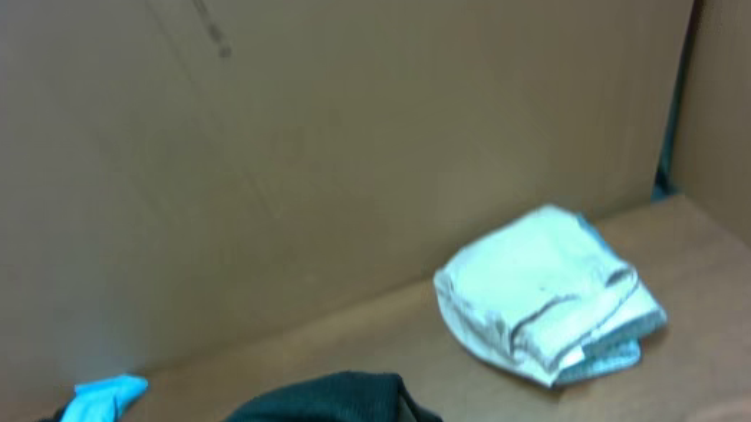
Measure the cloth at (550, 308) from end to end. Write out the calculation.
Physical size ≈ 27.8 cm
Edges: (481, 239), (613, 371)
Size in pixels = √((613 − 481)² + (371 − 239)²) = 187 px
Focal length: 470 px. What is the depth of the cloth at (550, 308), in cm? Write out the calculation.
Depth = focal length × physical size / size in pixels = 470 × 27.8 / 187 = 69.9 cm
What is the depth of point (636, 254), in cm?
78.1
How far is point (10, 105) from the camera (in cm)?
52.7
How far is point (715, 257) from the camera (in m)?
0.727
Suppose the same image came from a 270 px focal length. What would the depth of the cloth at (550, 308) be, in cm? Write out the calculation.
Depth = focal length × physical size / size in pixels = 270 × 27.8 / 187 = 40.1 cm
